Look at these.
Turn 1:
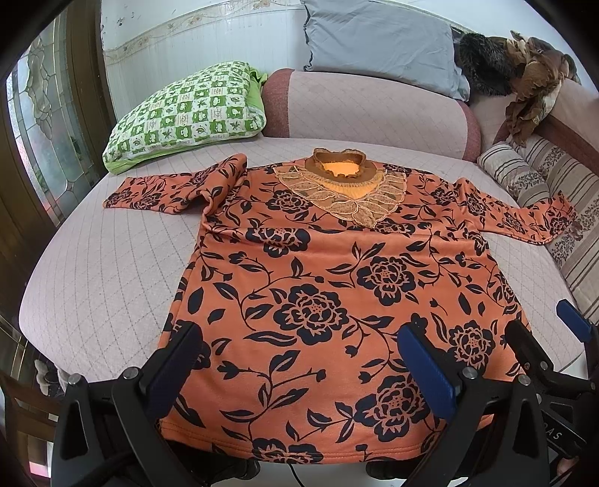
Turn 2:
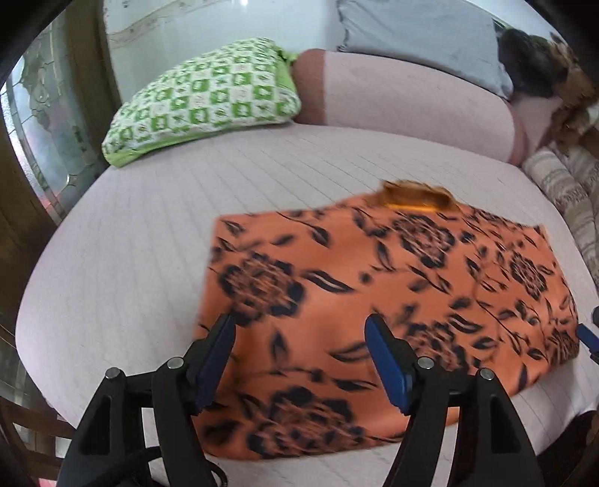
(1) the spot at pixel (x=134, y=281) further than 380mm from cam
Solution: no
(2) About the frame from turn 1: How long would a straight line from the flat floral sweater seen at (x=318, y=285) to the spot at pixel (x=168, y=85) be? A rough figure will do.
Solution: approx. 743mm
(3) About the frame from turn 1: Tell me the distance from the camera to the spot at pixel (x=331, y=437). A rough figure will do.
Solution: approx. 153mm
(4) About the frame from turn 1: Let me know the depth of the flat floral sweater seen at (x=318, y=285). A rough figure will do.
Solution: approx. 259mm
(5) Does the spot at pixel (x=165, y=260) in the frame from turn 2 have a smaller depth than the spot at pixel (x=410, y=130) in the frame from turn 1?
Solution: yes
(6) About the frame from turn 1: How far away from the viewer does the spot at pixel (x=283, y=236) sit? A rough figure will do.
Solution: approx. 285mm
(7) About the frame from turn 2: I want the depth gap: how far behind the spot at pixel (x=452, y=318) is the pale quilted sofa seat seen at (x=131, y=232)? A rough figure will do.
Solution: approx. 117mm
